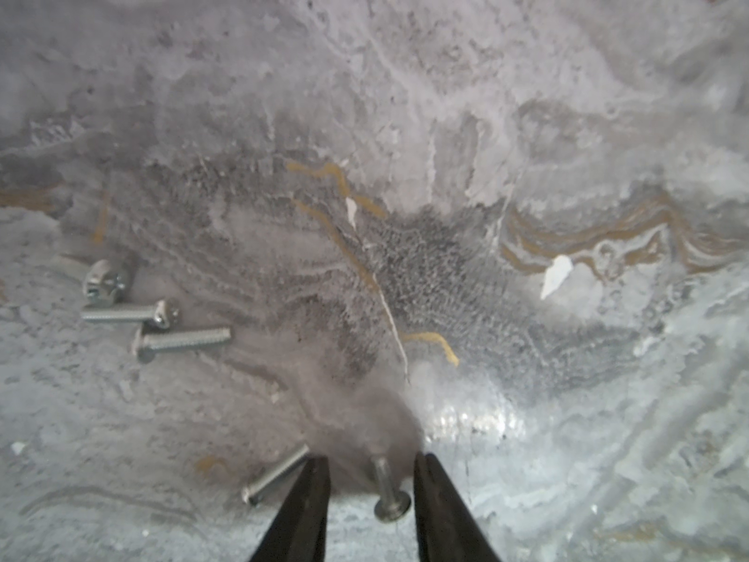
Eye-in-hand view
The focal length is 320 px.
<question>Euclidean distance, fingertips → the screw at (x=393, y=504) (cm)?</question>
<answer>1.6 centimeters</answer>
